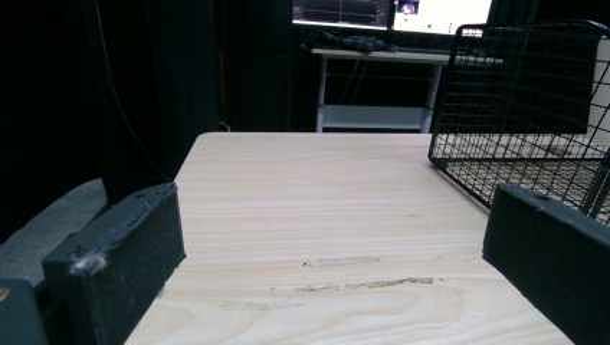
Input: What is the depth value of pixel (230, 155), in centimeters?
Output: Maybe 41.7 cm.
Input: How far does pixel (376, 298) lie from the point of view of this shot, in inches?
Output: 7.8 in, roughly.
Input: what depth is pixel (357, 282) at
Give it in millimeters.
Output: Maybe 211 mm.
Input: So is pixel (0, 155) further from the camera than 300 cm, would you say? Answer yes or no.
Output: no
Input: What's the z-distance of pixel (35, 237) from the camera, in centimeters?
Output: Maybe 130.0 cm.
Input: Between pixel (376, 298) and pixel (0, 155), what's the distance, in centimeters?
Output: They're about 155.5 cm apart.
